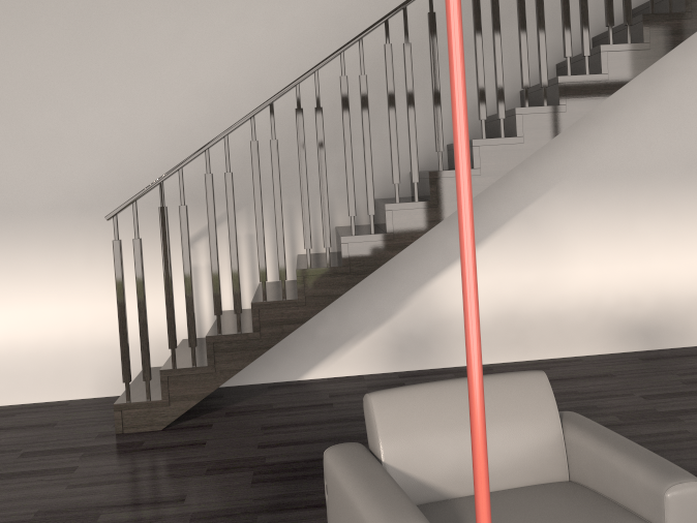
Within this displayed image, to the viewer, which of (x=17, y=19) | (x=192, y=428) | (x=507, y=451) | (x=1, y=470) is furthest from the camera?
(x=17, y=19)

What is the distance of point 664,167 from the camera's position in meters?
6.52

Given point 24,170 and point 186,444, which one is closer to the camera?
point 186,444

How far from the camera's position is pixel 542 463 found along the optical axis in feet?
10.0

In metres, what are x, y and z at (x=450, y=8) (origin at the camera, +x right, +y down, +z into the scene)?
(0.10, -0.25, 0.89)

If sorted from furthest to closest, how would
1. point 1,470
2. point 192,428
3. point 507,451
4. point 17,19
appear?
1. point 17,19
2. point 192,428
3. point 1,470
4. point 507,451

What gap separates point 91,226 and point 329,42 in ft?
6.76

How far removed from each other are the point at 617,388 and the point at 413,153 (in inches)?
76.2

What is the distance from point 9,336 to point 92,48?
203 centimetres

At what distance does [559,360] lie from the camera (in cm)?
654

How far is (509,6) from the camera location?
6.36 metres

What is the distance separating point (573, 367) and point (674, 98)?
2.09m

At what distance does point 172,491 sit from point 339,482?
182cm

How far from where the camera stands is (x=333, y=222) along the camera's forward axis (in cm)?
645

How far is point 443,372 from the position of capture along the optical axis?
6436mm

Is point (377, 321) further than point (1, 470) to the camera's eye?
Yes

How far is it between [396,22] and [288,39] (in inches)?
30.3

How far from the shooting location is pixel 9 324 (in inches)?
252

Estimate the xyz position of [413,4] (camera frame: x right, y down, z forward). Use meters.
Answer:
(0.45, -1.81, 6.33)

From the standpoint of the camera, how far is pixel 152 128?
6.33 meters

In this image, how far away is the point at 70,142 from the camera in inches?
249

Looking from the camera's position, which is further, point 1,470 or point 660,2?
point 660,2

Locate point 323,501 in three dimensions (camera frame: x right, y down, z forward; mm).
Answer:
(-107, 1055, 4132)
